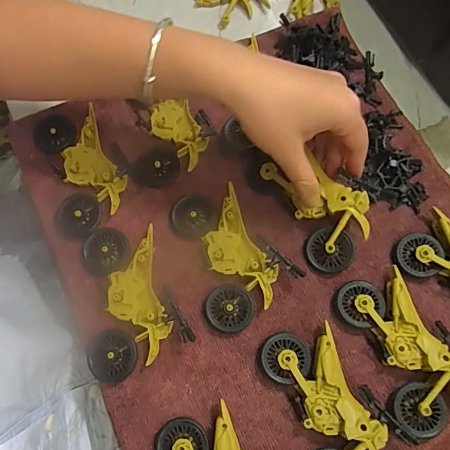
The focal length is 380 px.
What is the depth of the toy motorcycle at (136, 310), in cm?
30.4
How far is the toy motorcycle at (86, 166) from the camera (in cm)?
33.5
